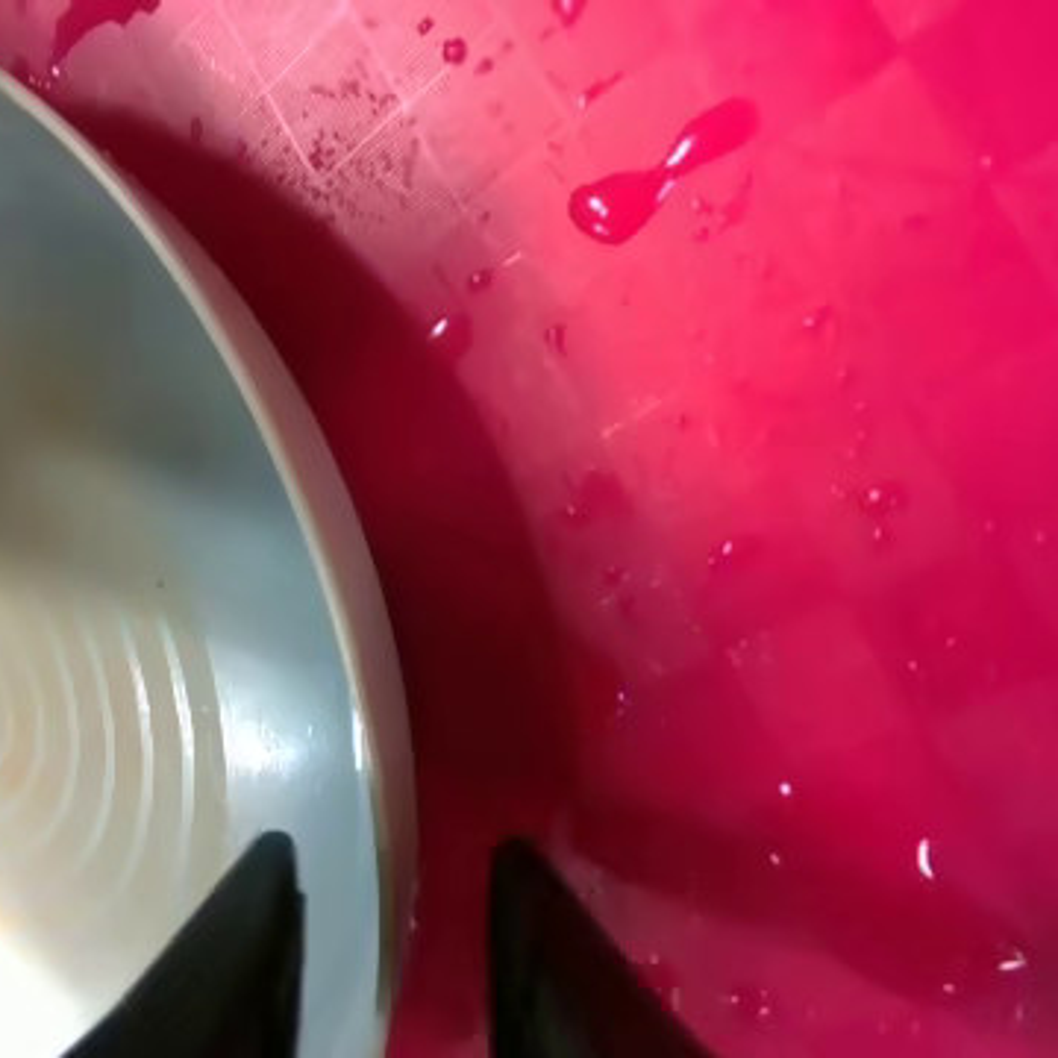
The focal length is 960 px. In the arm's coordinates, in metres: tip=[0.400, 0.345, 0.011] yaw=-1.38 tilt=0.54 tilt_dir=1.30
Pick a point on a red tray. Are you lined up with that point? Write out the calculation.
Red tray: at (765, 436)
Going straight down, the gripper lands at: (432, 834)
Gap right in the picture ≈ 0.029 m
Gap up in the picture ≈ 0.044 m
Picture right, in the arm's axes = (cos(yaw), sin(yaw)) = (cos(-1.38), sin(-1.38)) = (0.190, -0.982)
Picture up, in the arm's axes = (-sin(yaw), cos(yaw)) = (0.982, 0.190)
Move = gap right · picture right + gap up · picture up = 0.029 · (0.190, -0.982) + 0.044 · (0.982, 0.190) = (0.049, -0.020) m
Goal = tip + move = (0.400, 0.345) + (0.049, -0.020) = (0.449, 0.325) m
Distance to move = √(0.049² + (-0.020)²) = 0.053 m
Lined up (within 0.02 m)? 0.053 ≥ 0.02, so no
